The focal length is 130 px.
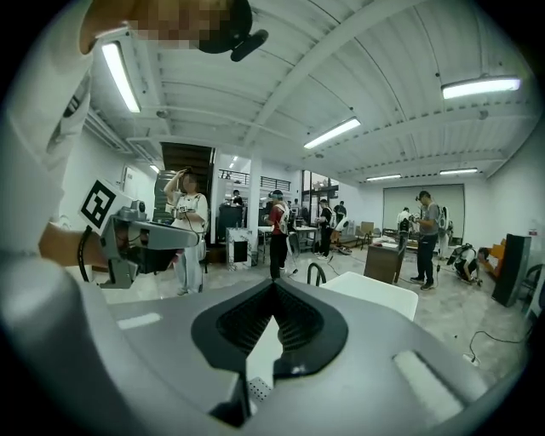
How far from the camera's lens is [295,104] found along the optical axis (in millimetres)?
1585

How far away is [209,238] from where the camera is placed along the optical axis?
272.9 cm

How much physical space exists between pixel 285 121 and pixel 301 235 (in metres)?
2.983

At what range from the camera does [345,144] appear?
2.509 meters

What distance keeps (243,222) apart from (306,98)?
8.605ft

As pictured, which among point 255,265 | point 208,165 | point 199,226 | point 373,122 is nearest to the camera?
point 199,226

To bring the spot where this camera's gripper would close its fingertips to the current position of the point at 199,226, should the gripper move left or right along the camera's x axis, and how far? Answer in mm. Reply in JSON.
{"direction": "left", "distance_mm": 867}

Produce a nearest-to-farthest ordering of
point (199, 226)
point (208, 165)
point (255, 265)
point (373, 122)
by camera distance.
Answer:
point (199, 226) < point (373, 122) < point (255, 265) < point (208, 165)

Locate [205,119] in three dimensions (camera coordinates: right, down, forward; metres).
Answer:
(-1.291, -1.802, 1.905)

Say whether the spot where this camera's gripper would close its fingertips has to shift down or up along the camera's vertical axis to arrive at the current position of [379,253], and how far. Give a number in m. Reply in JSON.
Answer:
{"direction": "down", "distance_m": 0.482}

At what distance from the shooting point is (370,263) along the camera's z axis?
5.257 feet

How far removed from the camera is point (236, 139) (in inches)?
104.58

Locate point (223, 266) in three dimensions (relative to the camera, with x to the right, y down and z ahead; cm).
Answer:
(-103.2, 103.5, 239.7)

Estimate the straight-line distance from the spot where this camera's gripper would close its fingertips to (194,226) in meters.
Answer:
1.536

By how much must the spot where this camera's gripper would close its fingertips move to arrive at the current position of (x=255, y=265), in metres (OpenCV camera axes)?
(-0.408, 0.997, 2.500)

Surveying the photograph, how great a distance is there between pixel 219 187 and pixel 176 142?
167.7 cm

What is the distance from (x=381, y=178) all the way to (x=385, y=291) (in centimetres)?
398.9

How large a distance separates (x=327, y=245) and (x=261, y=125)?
327.2cm

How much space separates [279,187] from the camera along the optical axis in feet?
17.331

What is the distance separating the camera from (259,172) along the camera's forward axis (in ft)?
9.719

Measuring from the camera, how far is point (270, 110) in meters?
1.561

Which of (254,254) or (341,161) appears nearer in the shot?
(254,254)

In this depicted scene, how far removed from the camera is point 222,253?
8.752 ft

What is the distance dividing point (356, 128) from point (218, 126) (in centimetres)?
266.6

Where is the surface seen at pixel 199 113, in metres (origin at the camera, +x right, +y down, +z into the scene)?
(-1.319, -1.801, 1.719)

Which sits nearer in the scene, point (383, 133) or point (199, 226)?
point (199, 226)

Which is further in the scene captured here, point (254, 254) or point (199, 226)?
point (254, 254)
